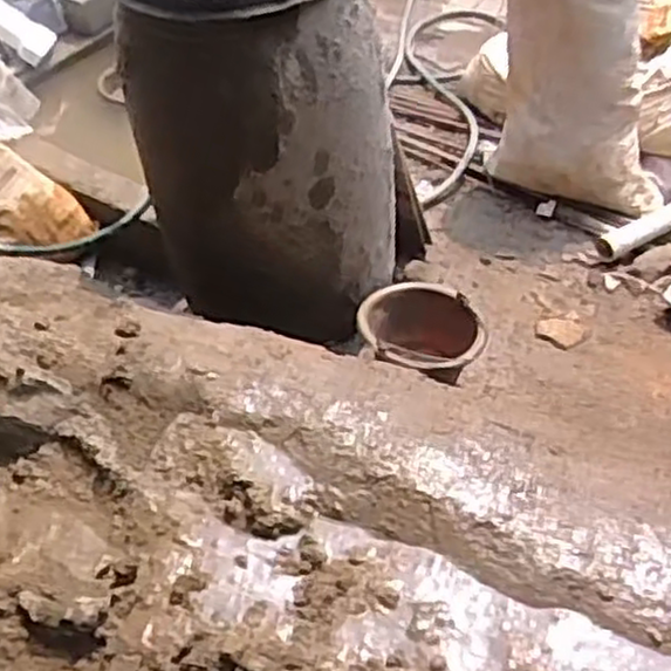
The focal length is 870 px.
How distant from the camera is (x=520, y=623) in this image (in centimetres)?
102.1

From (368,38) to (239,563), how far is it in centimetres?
92.5

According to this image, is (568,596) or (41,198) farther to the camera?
(41,198)

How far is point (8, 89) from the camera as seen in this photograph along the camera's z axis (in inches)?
95.29

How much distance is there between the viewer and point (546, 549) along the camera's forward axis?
1.05 metres

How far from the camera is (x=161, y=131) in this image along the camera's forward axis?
4.725 feet

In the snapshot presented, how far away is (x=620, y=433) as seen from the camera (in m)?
1.67

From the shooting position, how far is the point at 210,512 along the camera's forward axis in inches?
45.57

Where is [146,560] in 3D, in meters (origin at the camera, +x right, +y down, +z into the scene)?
(-0.240, 0.287, 1.127)

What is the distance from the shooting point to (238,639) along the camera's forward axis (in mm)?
1033

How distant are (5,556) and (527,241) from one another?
1.50 metres

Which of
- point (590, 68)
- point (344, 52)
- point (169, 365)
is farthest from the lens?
point (590, 68)

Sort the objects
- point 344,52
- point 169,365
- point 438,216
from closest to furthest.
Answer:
point 169,365
point 344,52
point 438,216

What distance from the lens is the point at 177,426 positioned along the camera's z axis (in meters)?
1.24

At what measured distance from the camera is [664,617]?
1002 millimetres

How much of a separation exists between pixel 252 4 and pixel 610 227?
3.986 feet

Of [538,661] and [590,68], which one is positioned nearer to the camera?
[538,661]

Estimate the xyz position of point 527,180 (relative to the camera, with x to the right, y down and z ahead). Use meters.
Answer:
(0.499, -0.401, 2.219)

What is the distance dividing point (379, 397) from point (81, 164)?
54.67 inches

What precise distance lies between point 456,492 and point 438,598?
0.14m

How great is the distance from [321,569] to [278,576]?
5.6 cm

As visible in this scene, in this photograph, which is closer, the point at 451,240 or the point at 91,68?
the point at 451,240

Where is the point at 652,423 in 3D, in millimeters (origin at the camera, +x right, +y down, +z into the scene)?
(629, 172, 1696)
